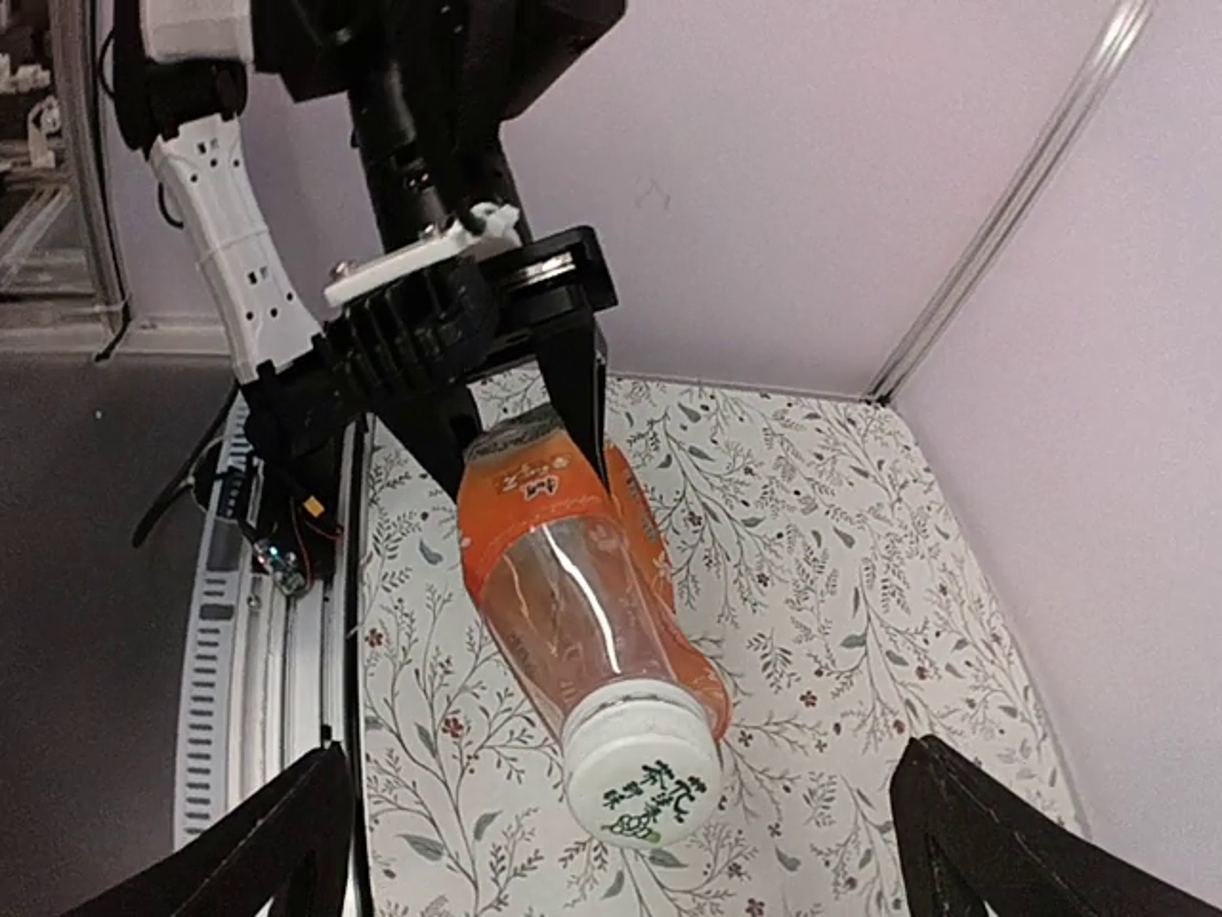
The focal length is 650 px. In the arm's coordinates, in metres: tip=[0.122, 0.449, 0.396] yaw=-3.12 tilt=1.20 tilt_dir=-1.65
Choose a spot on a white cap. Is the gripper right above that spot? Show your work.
White cap: at (642, 763)
Spot straight below the gripper: (599, 810)
Gap right in the image ≈ 0.006 m
Gap up in the image ≈ 0.007 m
Image right, in the arm's axes = (cos(yaw), sin(yaw)) = (cos(-3.12), sin(-3.12)) = (-1.000, -0.022)
Image up, in the arm's axes = (-sin(yaw), cos(yaw)) = (0.022, -1.000)
Move = gap right × image right + gap up × image up = 0.006 × (-1.000, -0.022) + 0.007 × (0.022, -1.000) = (-0.006, -0.007) m
Goal = tip + move = (0.122, 0.449) + (-0.006, -0.007) = (0.116, 0.442) m
Distance to move = √((-0.006)² + (-0.007)²) = 0.009 m
Lined up (within 0.02 m)? 0.009 < 0.02, so yes
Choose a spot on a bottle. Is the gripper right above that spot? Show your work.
Bottle: at (566, 572)
Spot straight below the gripper: (599, 810)
Gap right in the image ≈ -0.006 m
Gap up in the image ≈ 0.056 m
Image right, in the arm's axes = (cos(yaw), sin(yaw)) = (cos(-3.12), sin(-3.12)) = (-1.000, -0.022)
Image up, in the arm's axes = (-sin(yaw), cos(yaw)) = (0.022, -1.000)
Move = gap right × image right + gap up × image up = -0.006 × (-1.000, -0.022) + 0.056 × (0.022, -1.000) = (0.007, -0.056) m
Goal = tip + move = (0.122, 0.449) + (0.007, -0.056) = (0.129, 0.393) m
Distance to move = √(0.007² + (-0.056)²) = 0.056 m
Lined up (within 0.02 m)? 0.056 ≥ 0.02, so no
